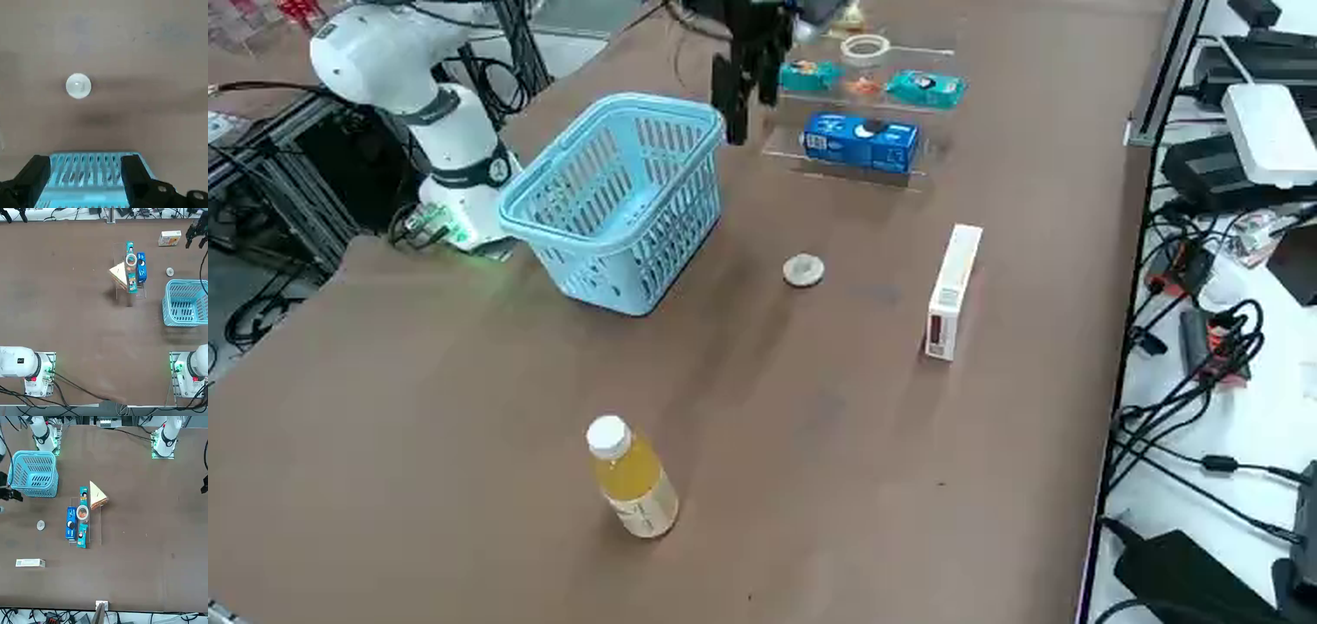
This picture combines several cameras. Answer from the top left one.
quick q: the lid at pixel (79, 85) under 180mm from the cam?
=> No
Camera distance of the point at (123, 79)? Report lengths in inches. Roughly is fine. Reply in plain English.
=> Measured from the camera, the point at (123, 79) is 16in away.
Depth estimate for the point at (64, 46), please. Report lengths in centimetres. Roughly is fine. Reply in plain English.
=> Seen from the camera, the point at (64, 46) lies at a depth of 38cm.
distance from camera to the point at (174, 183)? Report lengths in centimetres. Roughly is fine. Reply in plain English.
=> In camera coordinates, the point at (174, 183) has a depth of 50cm.
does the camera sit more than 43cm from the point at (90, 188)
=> No
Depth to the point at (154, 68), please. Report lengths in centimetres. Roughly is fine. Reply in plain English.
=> The point at (154, 68) lies at roughly 40cm from the camera.
